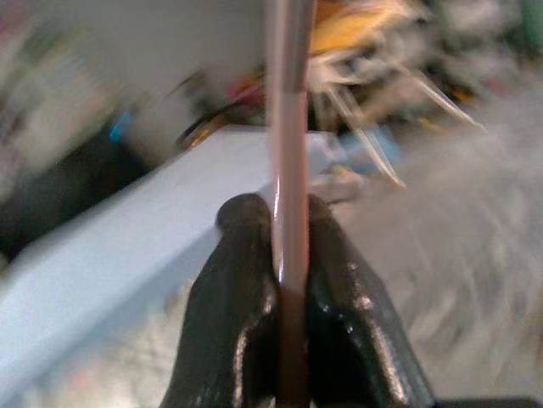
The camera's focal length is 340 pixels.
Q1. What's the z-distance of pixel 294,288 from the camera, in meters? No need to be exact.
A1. 0.06m

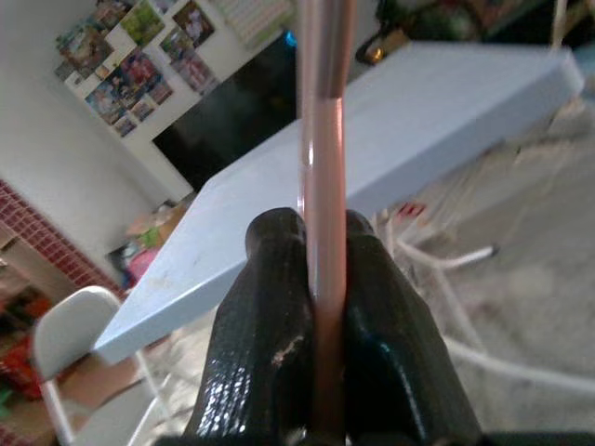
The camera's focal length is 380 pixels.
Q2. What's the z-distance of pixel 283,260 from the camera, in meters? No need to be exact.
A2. 0.07m

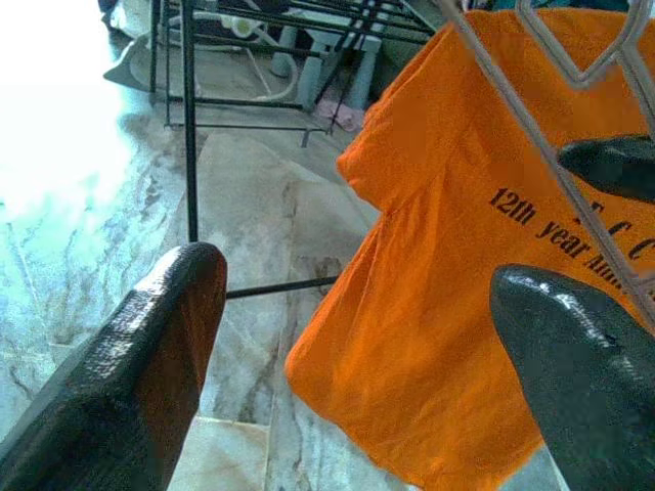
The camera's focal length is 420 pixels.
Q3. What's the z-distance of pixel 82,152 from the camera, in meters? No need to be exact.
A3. 1.08m

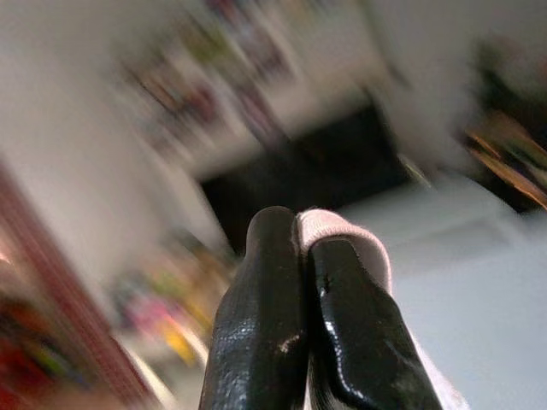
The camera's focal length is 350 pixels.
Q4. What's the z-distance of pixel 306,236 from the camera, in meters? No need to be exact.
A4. 0.08m

